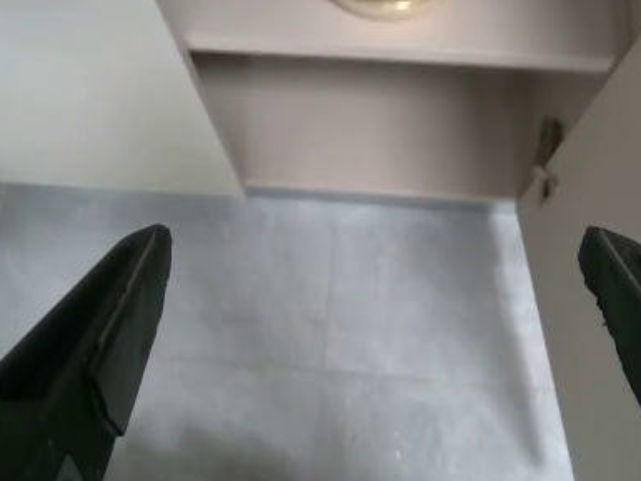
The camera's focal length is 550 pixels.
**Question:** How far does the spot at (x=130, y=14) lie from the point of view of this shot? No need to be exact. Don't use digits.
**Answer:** Four hundred forty millimetres

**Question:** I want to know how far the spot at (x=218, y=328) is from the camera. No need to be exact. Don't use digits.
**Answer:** Eight hundred twenty millimetres

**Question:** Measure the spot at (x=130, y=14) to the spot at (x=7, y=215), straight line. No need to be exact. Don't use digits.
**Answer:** Five hundred eighty-nine millimetres

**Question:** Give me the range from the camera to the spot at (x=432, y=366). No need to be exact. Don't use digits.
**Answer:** Seven hundred seventy-six millimetres

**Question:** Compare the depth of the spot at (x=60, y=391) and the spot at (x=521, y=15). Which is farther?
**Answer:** The spot at (x=521, y=15)

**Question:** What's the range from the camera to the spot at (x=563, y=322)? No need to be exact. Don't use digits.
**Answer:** Six hundred seven millimetres

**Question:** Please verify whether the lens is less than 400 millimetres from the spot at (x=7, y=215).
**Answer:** No

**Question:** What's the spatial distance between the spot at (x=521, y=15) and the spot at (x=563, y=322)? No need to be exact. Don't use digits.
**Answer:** Three hundred thirty-two millimetres

